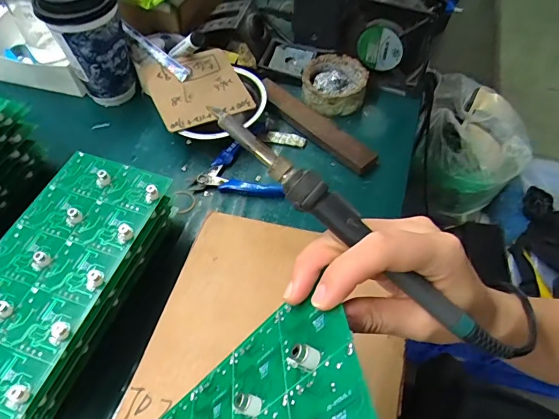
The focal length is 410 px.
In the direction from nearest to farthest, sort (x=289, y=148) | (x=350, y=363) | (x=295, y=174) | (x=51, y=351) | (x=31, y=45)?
(x=350, y=363) < (x=295, y=174) < (x=51, y=351) < (x=289, y=148) < (x=31, y=45)

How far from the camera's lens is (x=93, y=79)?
1.721 ft

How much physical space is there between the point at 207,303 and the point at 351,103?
0.319m

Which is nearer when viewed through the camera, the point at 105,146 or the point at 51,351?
the point at 51,351

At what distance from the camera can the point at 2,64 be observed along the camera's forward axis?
0.567m

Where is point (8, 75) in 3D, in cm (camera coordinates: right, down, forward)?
(-38.1, -18.9, 57.5)

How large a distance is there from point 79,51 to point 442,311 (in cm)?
48.7

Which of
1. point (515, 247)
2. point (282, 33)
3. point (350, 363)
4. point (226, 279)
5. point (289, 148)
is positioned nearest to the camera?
point (350, 363)

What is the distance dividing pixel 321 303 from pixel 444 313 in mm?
65

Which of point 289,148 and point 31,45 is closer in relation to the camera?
point 289,148

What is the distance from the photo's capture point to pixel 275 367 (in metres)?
0.216

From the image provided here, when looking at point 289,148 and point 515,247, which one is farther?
point 515,247

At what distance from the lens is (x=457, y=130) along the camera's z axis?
2.641ft

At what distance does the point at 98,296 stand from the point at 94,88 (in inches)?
12.83

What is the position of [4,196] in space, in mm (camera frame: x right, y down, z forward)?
(-304, -14, 451)

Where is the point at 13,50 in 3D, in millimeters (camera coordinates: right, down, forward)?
(-402, -240, 617)

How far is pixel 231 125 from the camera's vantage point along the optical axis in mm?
218

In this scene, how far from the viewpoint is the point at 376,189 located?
1.577 feet

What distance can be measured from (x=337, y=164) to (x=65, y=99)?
1.298 feet

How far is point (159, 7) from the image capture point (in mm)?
532

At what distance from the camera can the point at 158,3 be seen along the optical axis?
51.7cm

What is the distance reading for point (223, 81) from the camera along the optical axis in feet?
1.767

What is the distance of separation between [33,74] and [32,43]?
0.144 feet
